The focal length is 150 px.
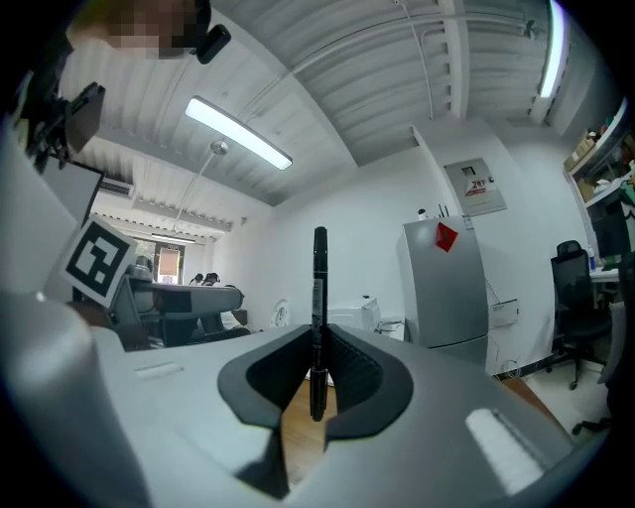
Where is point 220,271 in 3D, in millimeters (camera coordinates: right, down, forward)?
(-2805, 559, 3804)

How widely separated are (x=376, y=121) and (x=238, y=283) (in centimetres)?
379.2

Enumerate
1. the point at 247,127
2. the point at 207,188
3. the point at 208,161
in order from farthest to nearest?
the point at 207,188
the point at 208,161
the point at 247,127

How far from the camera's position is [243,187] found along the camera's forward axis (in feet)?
7.52

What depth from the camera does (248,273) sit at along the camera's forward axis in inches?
115.14

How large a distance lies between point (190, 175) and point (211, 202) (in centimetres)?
113.0

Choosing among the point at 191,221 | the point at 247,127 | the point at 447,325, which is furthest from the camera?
the point at 191,221

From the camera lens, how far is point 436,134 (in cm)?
114.9

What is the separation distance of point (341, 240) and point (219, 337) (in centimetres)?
161.1

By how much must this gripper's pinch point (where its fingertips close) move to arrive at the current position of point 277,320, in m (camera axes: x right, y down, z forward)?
(-0.619, 0.983, 1.972)

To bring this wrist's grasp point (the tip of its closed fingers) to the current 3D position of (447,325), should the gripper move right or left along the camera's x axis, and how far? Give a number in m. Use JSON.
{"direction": "right", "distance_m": 0.811}

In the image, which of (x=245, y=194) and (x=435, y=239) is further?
(x=245, y=194)

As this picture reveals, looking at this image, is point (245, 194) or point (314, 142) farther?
point (245, 194)

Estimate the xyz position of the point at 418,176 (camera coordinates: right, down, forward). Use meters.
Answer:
(1.138, -0.871, 1.430)

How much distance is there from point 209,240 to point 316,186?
4.22m

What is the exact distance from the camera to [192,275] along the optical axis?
3.98 metres

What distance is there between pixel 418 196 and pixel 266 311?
9.220 ft

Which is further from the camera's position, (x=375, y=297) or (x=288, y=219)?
(x=288, y=219)

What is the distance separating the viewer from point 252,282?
9.231ft

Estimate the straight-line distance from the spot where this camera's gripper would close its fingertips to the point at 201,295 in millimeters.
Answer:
104

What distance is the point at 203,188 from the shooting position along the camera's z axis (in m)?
2.20

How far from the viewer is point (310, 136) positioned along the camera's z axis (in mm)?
1574

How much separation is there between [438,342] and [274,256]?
243.2 cm

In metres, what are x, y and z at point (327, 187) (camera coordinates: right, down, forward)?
(0.130, -0.965, 2.121)

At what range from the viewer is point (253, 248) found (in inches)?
116.37

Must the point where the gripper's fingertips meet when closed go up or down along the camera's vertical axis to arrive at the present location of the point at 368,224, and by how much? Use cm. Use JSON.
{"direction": "up", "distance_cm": 37.1}

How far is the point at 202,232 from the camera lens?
4.01 metres
